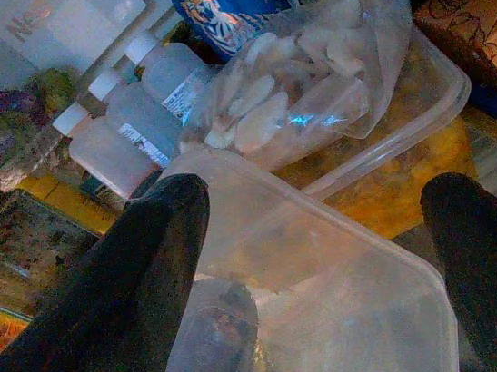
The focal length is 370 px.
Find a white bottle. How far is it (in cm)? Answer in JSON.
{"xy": [105, 155], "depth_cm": 27.2}
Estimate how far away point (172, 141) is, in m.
0.268
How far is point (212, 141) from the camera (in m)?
0.169
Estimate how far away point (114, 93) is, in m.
0.260
